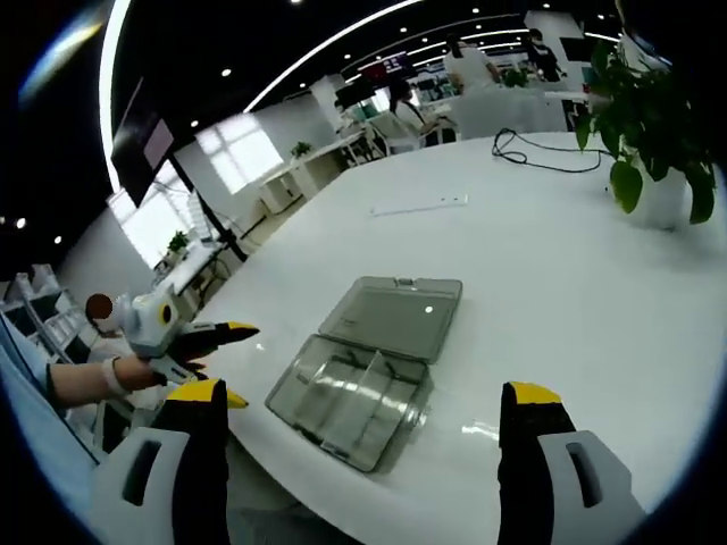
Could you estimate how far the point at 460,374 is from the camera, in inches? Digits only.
8.8
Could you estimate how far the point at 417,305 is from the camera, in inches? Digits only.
11.4
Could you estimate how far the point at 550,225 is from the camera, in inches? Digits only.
12.0
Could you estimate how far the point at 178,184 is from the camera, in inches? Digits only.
131.7
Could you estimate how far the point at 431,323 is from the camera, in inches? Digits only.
10.2
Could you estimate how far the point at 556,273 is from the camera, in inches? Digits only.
9.7
